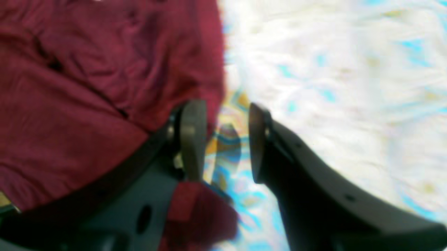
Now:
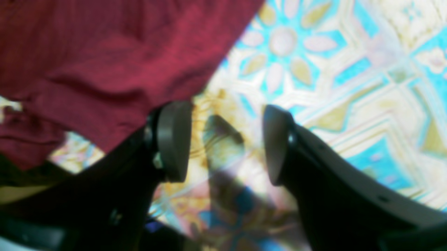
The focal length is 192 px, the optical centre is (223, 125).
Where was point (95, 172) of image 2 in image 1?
on the gripper
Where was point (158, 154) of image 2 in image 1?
on the gripper
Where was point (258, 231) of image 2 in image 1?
out of view
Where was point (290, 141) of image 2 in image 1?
on the gripper
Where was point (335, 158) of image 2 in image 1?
on the gripper
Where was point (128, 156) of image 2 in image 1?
on the gripper
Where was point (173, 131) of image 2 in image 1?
on the gripper
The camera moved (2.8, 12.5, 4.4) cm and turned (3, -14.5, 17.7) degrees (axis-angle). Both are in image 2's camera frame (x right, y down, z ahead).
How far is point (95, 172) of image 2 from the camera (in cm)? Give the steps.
In image 1: it moves with the camera, so can't triangulate
Depth by eye ≈ 6.3 cm
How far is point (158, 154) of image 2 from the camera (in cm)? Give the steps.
In image 1: it moves with the camera, so can't triangulate
Depth by eye ≈ 8.2 cm
